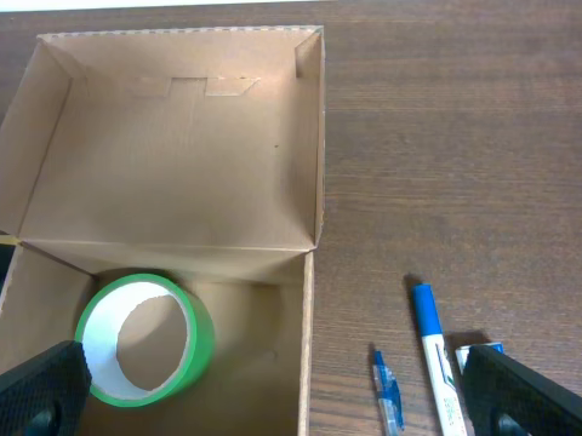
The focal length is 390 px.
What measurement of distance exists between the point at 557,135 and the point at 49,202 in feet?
1.38

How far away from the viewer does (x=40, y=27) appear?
455 mm

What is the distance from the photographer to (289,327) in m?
0.32

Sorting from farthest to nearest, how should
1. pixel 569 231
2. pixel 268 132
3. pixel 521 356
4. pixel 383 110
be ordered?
pixel 383 110, pixel 569 231, pixel 521 356, pixel 268 132

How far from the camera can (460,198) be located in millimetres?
346

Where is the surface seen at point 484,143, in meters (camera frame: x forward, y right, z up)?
(0.362, 0.175, 0.068)

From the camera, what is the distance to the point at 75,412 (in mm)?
89

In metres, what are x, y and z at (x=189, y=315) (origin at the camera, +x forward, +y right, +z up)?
(0.274, -0.071, -0.069)

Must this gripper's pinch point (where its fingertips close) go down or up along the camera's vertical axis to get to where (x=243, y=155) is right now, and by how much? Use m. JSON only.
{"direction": "up", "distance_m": 0.076}

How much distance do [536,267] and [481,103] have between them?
0.16 metres

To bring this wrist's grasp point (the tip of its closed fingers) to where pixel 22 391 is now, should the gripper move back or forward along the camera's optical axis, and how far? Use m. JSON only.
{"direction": "back", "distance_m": 0.025}

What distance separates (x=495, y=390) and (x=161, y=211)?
21.1cm

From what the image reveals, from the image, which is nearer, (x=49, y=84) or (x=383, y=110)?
(x=49, y=84)

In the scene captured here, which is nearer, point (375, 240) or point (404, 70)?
point (375, 240)

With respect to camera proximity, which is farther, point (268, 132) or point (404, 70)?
point (404, 70)

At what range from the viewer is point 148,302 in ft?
1.07

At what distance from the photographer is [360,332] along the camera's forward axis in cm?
31.1

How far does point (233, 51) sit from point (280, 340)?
217 mm

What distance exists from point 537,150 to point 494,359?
33.6 centimetres

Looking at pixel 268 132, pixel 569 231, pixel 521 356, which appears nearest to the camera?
pixel 268 132

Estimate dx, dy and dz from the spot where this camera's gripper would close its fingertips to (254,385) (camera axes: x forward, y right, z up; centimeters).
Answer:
(20.7, -2.5, -9.5)

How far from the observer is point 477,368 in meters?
0.09

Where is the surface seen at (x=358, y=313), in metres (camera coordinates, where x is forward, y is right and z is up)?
(0.317, 0.053, -0.076)

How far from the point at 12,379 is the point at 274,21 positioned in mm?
438

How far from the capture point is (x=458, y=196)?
0.35m

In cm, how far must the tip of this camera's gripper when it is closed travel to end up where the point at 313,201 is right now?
15.3

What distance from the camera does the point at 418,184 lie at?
35.2 centimetres
